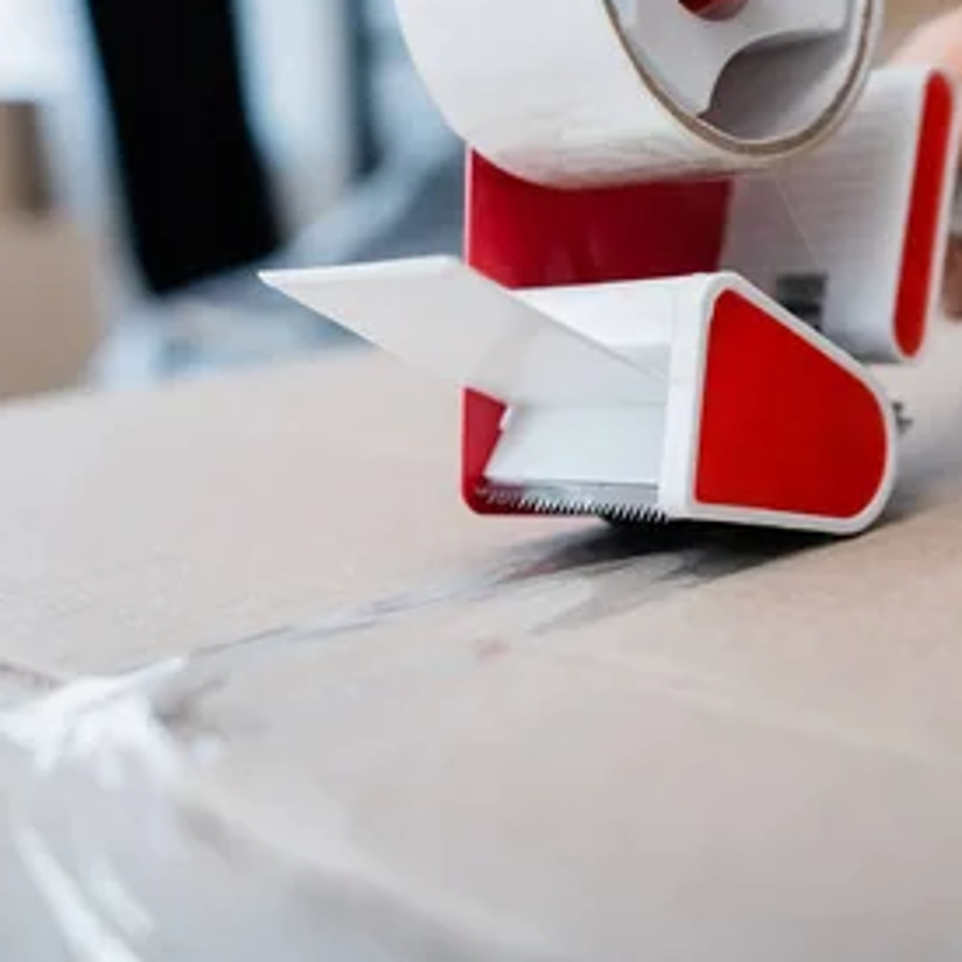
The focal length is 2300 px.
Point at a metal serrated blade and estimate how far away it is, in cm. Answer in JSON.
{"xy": [575, 501], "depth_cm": 48.8}
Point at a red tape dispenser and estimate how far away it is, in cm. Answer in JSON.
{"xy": [666, 134], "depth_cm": 46.5}
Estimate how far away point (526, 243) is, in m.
0.51
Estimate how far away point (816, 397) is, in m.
0.49
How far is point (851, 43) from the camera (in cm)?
51.0
